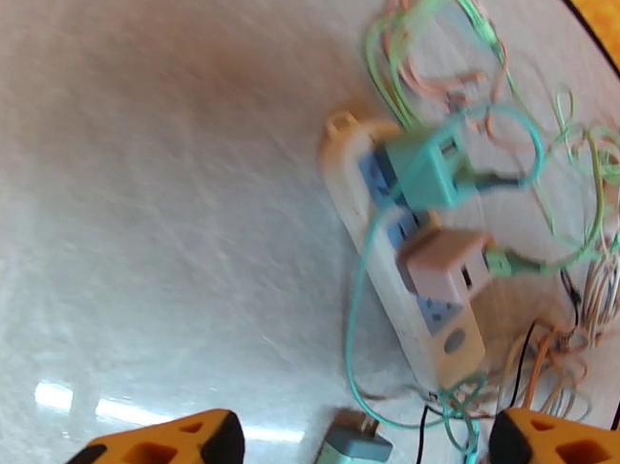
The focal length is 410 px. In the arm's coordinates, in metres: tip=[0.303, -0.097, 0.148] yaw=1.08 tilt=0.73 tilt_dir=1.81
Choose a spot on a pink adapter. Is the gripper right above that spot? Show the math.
Pink adapter: pixel (444, 261)
Going straight down, the gripper lands at: (221, 310)
Gap right in the image ≈ 0.096 m
Gap up in the image ≈ 0.028 m
Image right, in the arm's axes = (cos(yaw), sin(yaw)) = (cos(1.08), sin(1.08)) = (0.471, 0.882)
Image up, in the arm's axes = (-sin(yaw), cos(yaw)) = (-0.882, 0.471)
Move = gap right × image right + gap up × image up = 0.096 × (0.471, 0.882) + 0.028 × (-0.882, 0.471) = (0.021, 0.098) m
New position = tip + move = (0.303, -0.097) + (0.021, 0.098) = (0.324, 0.001) m
Length of the move = √(0.021² + 0.098²) = 0.100 m
Lined up (within 0.02 m)? 0.100 ≥ 0.02, so no
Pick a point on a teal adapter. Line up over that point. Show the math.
Teal adapter: pixel (425, 169)
Going straight down, the gripper lands at: (221, 310)
Gap right in the image ≈ 0.082 m
Gap up in the image ≈ 0.073 m
Image right, in the arm's axes = (cos(yaw), sin(yaw)) = (cos(1.08), sin(1.08)) = (0.471, 0.882)
Image up, in the arm's axes = (-sin(yaw), cos(yaw)) = (-0.882, 0.471)
Move = gap right × image right + gap up × image up = 0.082 × (0.471, 0.882) + 0.073 × (-0.882, 0.471) = (-0.026, 0.107) m
New position = tip + move = (0.303, -0.097) + (-0.026, 0.107) = (0.277, 0.010) m
Length of the move = √((-0.026)² + 0.107²) = 0.110 m
Lined up before moving (within 0.02 m)? 0.110 ≥ 0.02, so no
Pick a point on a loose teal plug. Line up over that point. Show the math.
Loose teal plug: pixel (352, 459)
Going straight down, the gripper lands at: (221, 310)
Gap right in the image ≈ 0.065 m
Gap up in the image ≈ -0.101 m
Image right, in the arm's axes = (cos(yaw), sin(yaw)) = (cos(1.08), sin(1.08)) = (0.471, 0.882)
Image up, in the arm's axes = (-sin(yaw), cos(yaw)) = (-0.882, 0.471)
Move = gap right × image right + gap up × image up = 0.065 × (0.471, 0.882) + (-0.101) × (-0.882, 0.471) = (0.120, 0.010) m
New position = tip + move = (0.303, -0.097) + (0.120, 0.010) = (0.423, -0.087) m
Length of the move = √(0.120² + 0.010²) = 0.120 m
Lined up before moving (within 0.02 m)? 0.120 ≥ 0.02, so no
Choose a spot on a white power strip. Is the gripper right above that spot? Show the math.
White power strip: pixel (425, 326)
Going straight down, the gripper lands at: (221, 310)
Gap right in the image ≈ 0.119 m
Gap up in the image ≈ -0.018 m
Image right, in the arm's axes = (cos(yaw), sin(yaw)) = (cos(1.08), sin(1.08)) = (0.471, 0.882)
Image up, in the arm's axes = (-sin(yaw), cos(yaw)) = (-0.882, 0.471)
Move = gap right × image right + gap up × image up = 0.119 × (0.471, 0.882) + (-0.018) × (-0.882, 0.471) = (0.072, 0.096) m
New position = tip + move = (0.303, -0.097) + (0.072, 0.096) = (0.375, -0.001) m
Length of the move = √(0.072² + 0.096²) = 0.120 m
Lined up (within 0.02 m)? 0.120 ≥ 0.02, so no
